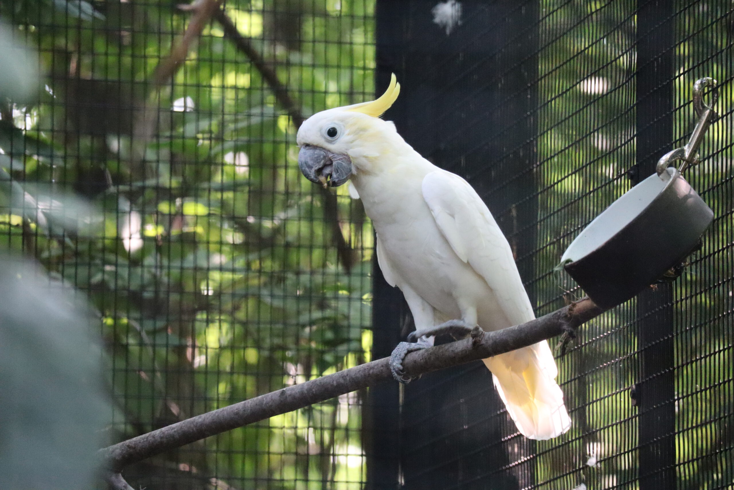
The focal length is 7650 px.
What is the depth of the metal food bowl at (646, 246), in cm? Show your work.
Edges: (579, 286), (694, 190)
Actual span ≈ 11.9 cm
Span in pixels = sqrt((694 - 579)^2 + (286 - 190)^2) = 150 px
Depth = focal length * actual span / span in pixels = 7650 * 11.9 / 150 = 606.9 cm
